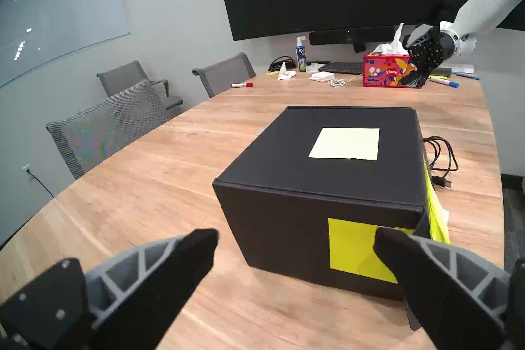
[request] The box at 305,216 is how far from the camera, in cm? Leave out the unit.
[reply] 23.6
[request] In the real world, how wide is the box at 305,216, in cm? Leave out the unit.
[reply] 20.7
